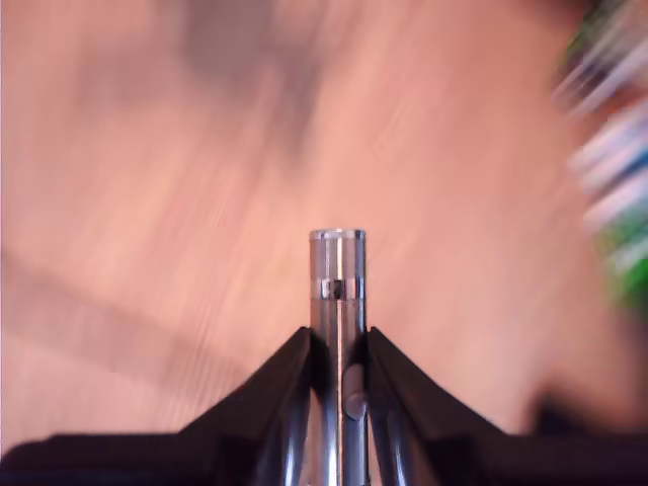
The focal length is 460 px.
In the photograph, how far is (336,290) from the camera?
113 mm

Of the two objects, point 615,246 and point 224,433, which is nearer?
point 224,433

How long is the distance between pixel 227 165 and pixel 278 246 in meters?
0.058

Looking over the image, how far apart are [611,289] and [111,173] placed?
35.7 cm

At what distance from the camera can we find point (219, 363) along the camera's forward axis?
23.4 cm

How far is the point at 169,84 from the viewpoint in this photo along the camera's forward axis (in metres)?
0.280

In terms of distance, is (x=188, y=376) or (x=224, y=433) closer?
(x=224, y=433)

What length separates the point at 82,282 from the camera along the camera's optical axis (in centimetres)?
22.5

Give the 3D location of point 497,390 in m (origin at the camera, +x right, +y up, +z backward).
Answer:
(0.104, -0.092, -0.287)

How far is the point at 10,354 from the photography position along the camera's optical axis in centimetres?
20.6

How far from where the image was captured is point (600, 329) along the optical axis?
1.105 ft

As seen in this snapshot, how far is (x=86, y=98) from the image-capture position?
0.849 feet

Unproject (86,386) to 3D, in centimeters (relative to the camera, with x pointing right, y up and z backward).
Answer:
(-11.1, -6.6, -21.2)

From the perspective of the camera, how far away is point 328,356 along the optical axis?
11.3 cm

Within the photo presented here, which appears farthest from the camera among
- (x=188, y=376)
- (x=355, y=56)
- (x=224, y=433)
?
(x=355, y=56)

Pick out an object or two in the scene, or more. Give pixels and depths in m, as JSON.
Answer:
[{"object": "metallic laser pointer", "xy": [339, 265], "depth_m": 0.113}, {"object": "blurred wooden table", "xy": [153, 203], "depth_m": 0.250}]

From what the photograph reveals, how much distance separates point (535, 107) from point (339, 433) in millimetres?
373

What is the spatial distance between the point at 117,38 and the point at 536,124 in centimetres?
32.3
